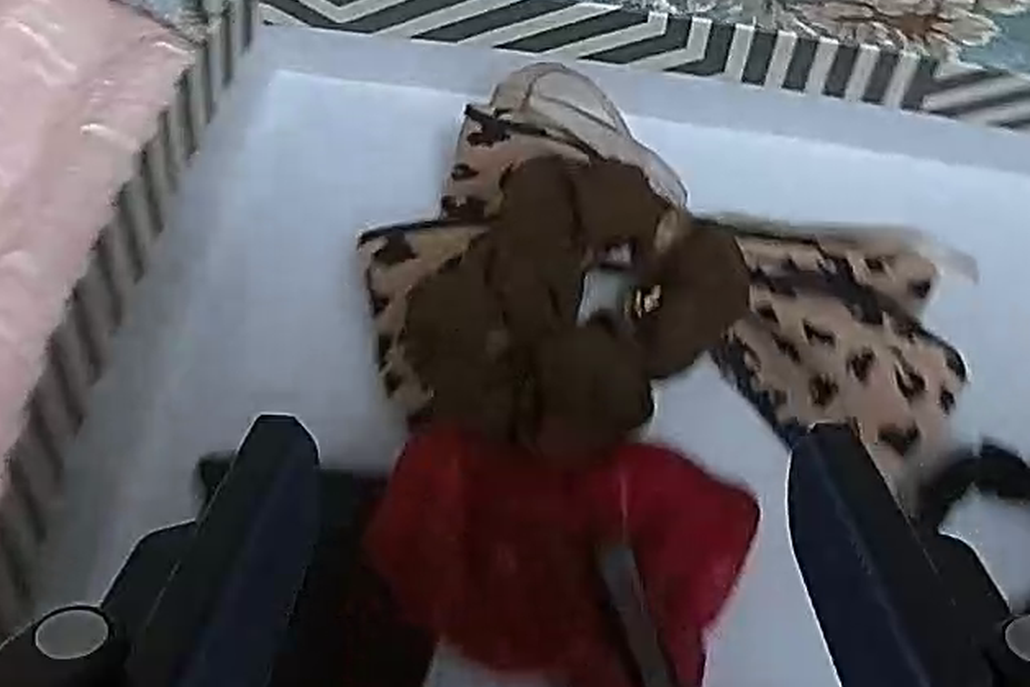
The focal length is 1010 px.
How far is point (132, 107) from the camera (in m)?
0.268
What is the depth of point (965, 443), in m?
0.215
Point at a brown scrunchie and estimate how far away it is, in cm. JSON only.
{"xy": [502, 348], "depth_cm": 18.4}
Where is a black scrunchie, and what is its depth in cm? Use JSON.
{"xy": [1004, 474], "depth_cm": 20.3}
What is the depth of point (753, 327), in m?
0.222
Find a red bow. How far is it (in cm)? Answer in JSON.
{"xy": [484, 540], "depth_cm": 16.7}
